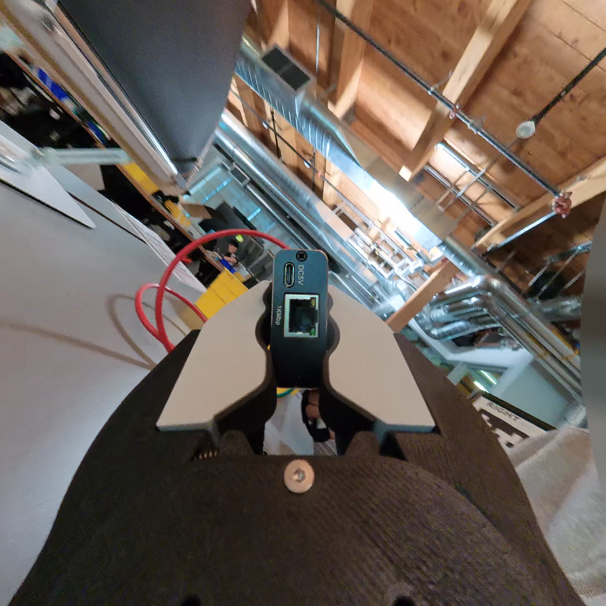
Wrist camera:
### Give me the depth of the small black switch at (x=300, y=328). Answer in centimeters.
Its depth is about 10.0 centimeters.

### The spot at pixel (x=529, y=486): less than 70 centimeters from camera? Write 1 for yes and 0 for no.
1

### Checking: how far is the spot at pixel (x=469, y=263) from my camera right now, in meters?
2.699 meters, roughly.

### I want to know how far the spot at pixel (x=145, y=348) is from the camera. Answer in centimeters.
The camera is 24.8 centimeters from the spot at pixel (x=145, y=348).

